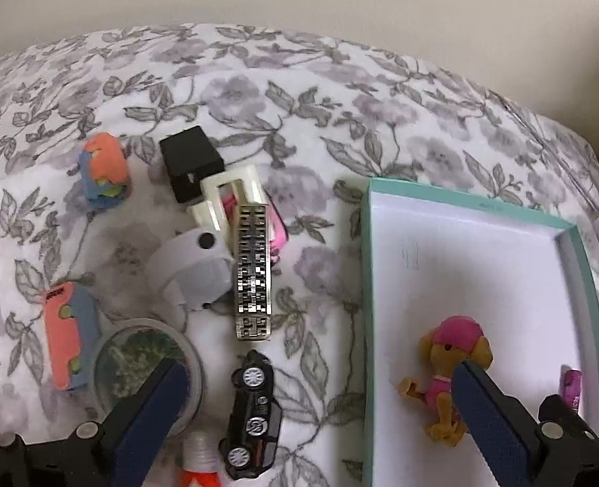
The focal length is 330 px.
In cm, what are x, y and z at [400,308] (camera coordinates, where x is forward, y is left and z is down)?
(21.1, -6.9, 4.3)

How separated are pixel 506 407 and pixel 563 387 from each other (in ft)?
0.707

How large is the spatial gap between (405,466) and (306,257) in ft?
0.512

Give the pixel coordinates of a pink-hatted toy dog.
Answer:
(451,383)

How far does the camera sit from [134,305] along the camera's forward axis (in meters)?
0.196

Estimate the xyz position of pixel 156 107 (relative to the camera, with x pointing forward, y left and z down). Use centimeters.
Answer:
(28.8, 14.6, -14.1)

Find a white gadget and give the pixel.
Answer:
(197, 272)

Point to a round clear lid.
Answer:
(144, 367)

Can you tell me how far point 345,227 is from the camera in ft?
0.789

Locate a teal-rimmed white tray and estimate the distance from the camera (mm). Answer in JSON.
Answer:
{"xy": [583, 277], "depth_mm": 221}

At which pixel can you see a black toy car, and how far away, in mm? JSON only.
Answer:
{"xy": [252, 415], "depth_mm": 147}

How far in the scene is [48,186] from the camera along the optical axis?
0.236 metres

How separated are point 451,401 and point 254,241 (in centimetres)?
14.7

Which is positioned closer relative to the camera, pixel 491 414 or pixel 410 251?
pixel 491 414

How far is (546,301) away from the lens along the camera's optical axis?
225mm

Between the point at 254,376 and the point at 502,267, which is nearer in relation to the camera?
the point at 254,376

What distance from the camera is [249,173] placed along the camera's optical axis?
0.642 ft

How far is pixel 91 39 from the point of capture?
0.381m

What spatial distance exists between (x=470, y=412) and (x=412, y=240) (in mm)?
166

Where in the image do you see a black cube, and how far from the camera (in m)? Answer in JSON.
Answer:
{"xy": [192, 161], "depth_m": 0.222}

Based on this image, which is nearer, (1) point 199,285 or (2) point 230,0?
(1) point 199,285

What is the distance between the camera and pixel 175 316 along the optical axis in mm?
197

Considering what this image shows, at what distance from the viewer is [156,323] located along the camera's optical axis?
16.3 cm
